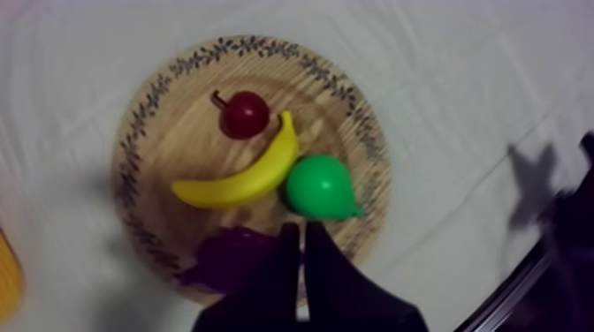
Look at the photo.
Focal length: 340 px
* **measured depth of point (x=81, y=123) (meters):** 0.361
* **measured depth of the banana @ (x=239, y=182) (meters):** 0.354
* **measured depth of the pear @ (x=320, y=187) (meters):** 0.343
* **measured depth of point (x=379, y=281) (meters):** 0.406
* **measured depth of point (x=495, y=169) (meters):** 0.451
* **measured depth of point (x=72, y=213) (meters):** 0.354
